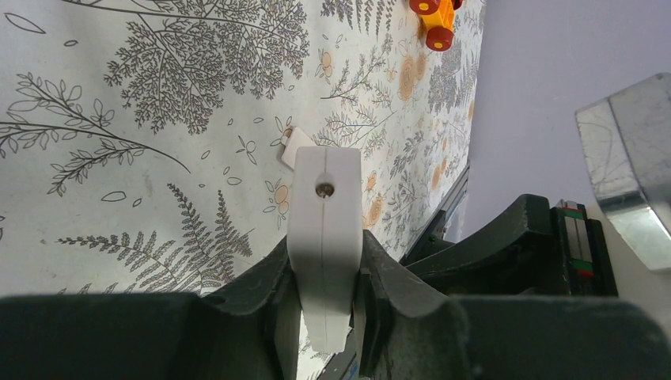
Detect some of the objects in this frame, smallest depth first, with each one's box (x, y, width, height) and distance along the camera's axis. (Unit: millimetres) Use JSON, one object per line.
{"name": "white plastic object", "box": [286, 146, 76, 207], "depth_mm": 92}
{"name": "white plastic object", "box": [281, 127, 36, 42], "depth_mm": 216}

